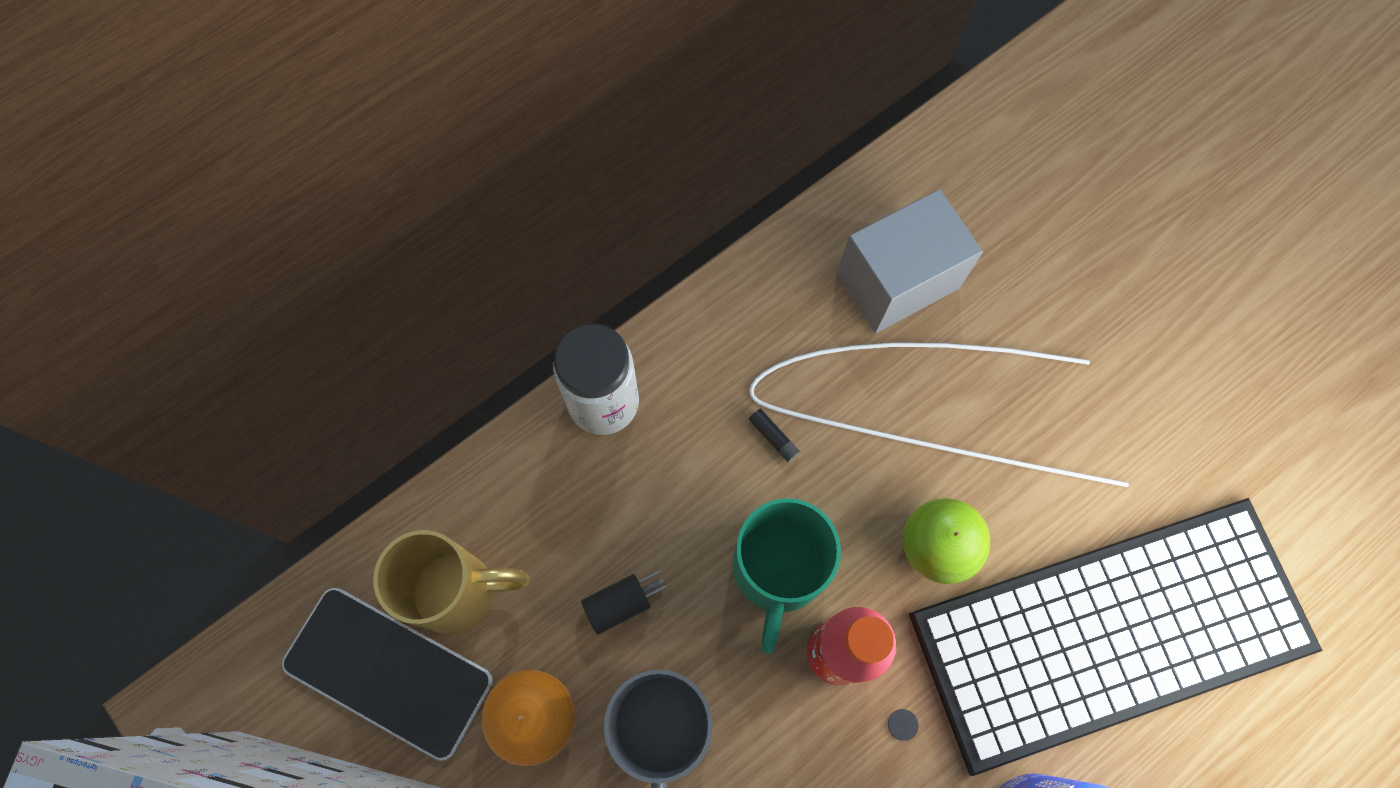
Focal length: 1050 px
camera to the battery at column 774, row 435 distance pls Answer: approx. 88.1 centimeters
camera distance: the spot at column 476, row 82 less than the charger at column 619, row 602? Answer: no
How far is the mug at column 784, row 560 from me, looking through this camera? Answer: approx. 86.1 centimeters
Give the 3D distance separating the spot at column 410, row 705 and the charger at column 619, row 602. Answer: approx. 18.2 centimeters
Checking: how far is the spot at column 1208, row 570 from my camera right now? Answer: approx. 84.9 centimeters
